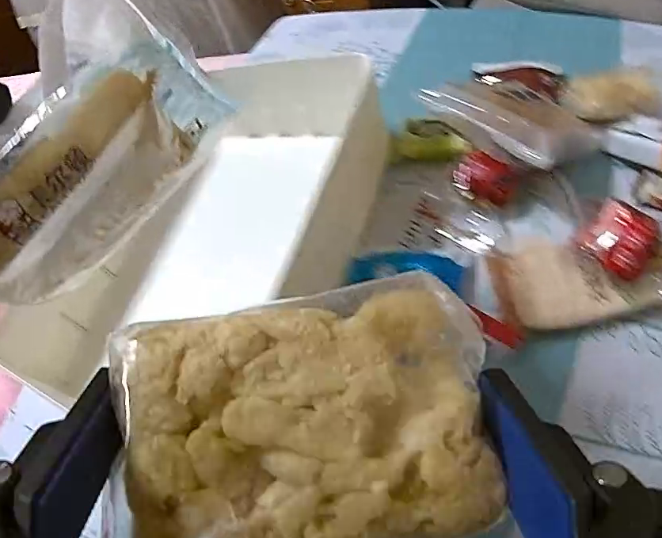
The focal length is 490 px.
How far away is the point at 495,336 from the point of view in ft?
0.908

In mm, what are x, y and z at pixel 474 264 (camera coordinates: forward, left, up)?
(318, -97, 2)

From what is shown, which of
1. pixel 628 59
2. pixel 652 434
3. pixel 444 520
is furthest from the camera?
pixel 628 59

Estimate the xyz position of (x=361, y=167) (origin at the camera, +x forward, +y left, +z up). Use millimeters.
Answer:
(335, -22, 71)

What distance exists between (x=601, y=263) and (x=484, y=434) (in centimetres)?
20.9

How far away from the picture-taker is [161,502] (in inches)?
3.46

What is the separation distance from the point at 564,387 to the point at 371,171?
0.669 feet

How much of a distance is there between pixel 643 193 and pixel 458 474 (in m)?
0.293

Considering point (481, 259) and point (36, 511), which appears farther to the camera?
point (481, 259)

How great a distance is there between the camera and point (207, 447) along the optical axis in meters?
0.093

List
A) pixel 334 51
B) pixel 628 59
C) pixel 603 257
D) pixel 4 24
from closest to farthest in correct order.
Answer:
pixel 603 257 < pixel 628 59 < pixel 334 51 < pixel 4 24

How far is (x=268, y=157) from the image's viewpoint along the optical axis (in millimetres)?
441

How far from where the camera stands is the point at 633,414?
0.760 feet

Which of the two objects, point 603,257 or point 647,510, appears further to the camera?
point 603,257

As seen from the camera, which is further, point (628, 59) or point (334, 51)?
point (334, 51)

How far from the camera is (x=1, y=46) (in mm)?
2482

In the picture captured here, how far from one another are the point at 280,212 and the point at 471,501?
0.329 m

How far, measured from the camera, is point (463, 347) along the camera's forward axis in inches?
4.38

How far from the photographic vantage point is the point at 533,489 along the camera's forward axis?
8.2cm

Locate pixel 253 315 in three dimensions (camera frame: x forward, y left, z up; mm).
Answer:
(110, 18, -11)

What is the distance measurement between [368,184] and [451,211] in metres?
0.064

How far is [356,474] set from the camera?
93mm

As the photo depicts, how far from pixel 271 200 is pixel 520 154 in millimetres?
217
